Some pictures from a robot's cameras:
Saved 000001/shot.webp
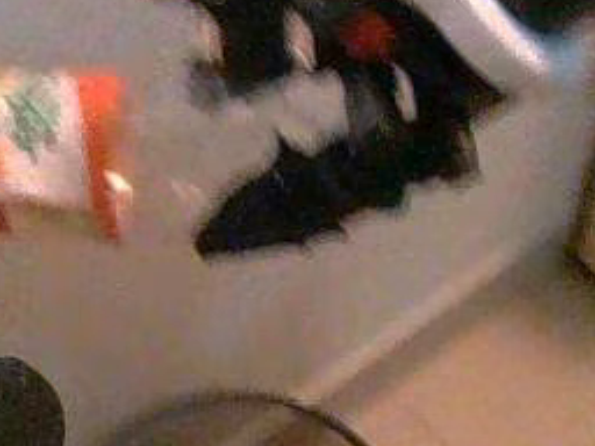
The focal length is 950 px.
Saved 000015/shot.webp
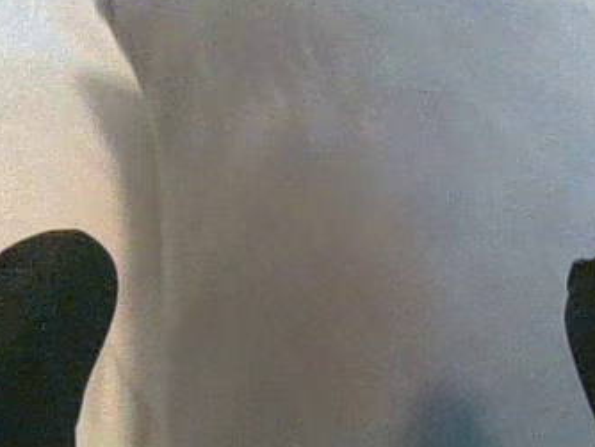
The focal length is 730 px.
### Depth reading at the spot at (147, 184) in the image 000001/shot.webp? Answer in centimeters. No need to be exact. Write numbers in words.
twenty-nine centimetres

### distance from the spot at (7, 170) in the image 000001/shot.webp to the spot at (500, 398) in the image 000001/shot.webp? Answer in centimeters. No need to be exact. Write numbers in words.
seventy-one centimetres

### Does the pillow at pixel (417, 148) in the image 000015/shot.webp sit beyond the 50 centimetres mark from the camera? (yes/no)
no

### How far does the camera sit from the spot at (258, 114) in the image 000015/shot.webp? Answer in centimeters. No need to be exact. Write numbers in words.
twenty-three centimetres

